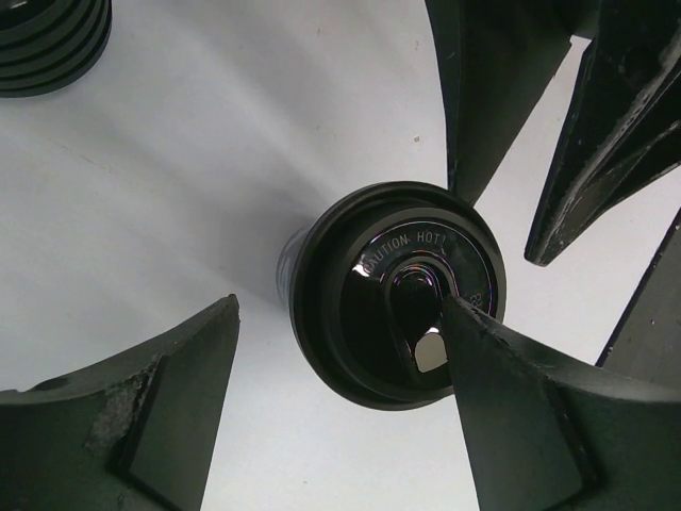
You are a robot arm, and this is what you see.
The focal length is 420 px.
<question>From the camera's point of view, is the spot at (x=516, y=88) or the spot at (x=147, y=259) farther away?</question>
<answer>spot at (x=147, y=259)</answer>
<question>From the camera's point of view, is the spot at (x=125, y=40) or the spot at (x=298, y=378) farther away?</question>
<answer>spot at (x=298, y=378)</answer>
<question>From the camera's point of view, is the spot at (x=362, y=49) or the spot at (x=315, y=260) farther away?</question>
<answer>spot at (x=362, y=49)</answer>
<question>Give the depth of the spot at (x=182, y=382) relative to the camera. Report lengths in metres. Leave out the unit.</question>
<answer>0.098</answer>
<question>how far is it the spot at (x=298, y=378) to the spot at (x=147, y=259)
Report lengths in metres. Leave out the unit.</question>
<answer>0.109</answer>
